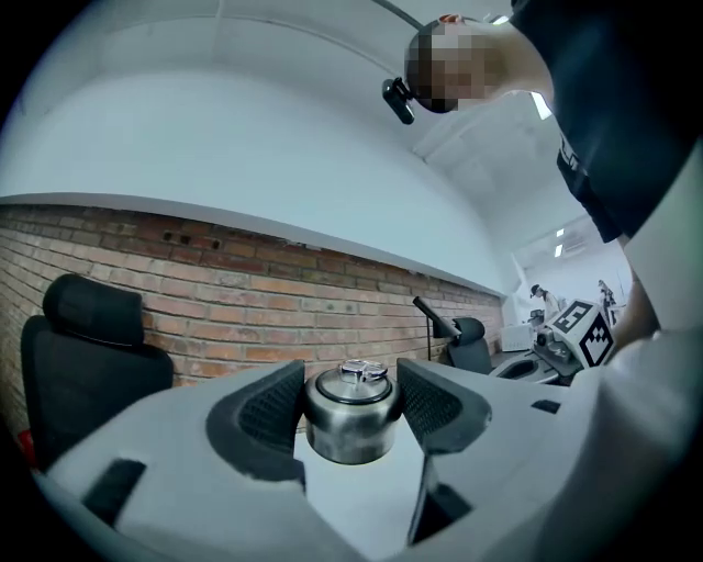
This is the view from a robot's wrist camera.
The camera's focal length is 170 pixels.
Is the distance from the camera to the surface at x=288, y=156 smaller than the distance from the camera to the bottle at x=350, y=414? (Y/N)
N

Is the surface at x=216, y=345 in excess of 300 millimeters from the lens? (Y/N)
Y

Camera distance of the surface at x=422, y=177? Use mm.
1281 millimeters

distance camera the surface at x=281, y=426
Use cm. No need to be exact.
6 centimeters

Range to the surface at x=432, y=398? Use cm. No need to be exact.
6 centimeters

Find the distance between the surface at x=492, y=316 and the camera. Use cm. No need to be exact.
162 centimeters

